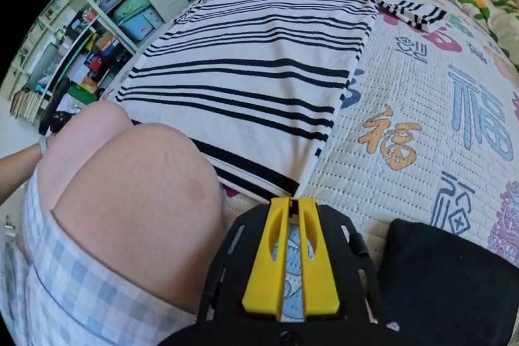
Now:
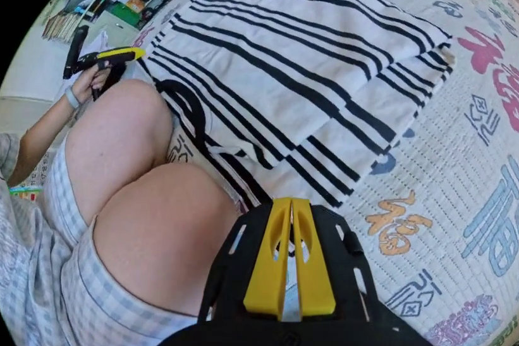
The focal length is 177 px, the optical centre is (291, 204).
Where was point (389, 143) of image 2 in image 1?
[347, 79]
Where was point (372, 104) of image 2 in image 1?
[320, 61]
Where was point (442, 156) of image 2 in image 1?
[395, 77]
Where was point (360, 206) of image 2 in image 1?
[348, 135]
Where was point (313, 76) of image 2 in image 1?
[263, 63]
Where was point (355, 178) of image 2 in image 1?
[330, 110]
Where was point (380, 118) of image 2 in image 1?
[331, 67]
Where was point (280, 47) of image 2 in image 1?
[229, 53]
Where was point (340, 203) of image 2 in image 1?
[325, 136]
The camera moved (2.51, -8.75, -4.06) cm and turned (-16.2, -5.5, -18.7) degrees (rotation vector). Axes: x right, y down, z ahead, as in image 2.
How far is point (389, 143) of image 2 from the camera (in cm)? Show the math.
Match in image 1: (347, 79)
Lens distortion: too large to triangulate
Depth by eye ≈ 15.5 cm
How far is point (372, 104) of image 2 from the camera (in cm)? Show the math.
Match in image 1: (320, 61)
Lens distortion: too large to triangulate
Depth by eye ≈ 15.7 cm
